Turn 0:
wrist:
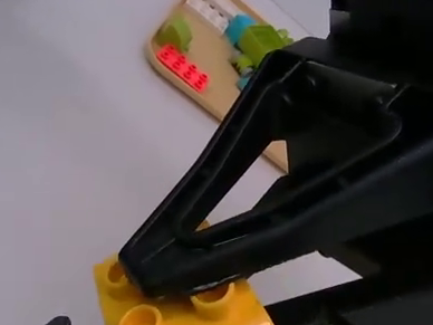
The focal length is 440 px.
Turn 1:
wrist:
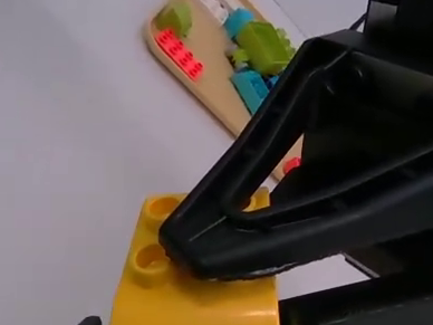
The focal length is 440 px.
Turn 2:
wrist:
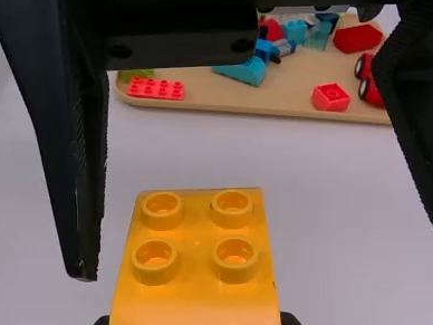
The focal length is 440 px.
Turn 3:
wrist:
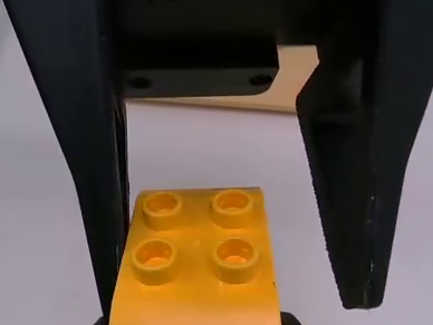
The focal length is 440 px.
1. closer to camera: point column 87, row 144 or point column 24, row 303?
point column 87, row 144
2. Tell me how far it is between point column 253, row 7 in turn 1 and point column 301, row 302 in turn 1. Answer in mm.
638
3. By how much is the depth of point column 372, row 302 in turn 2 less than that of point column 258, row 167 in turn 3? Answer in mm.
87
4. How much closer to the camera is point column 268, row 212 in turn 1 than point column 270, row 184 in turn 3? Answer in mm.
345
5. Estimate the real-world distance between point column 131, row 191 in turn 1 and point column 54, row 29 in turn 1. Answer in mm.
164
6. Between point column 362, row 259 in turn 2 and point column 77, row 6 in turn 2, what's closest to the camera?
point column 77, row 6 in turn 2
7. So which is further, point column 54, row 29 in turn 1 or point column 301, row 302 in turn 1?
point column 54, row 29 in turn 1
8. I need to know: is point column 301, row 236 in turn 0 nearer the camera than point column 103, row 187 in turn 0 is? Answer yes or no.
Yes.
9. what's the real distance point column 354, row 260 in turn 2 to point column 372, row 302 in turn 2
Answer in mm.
39
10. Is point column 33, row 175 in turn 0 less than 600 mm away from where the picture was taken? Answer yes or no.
Yes.
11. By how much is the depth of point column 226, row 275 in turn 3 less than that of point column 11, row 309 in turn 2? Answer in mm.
229
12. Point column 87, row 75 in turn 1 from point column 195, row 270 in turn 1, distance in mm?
352
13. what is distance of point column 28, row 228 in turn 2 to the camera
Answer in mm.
367
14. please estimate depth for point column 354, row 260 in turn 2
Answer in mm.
384
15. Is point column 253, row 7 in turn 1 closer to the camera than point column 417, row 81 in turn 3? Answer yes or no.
No.
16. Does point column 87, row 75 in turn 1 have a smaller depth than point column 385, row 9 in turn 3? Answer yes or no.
No.
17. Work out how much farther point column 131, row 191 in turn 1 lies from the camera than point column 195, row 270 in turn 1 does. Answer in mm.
294
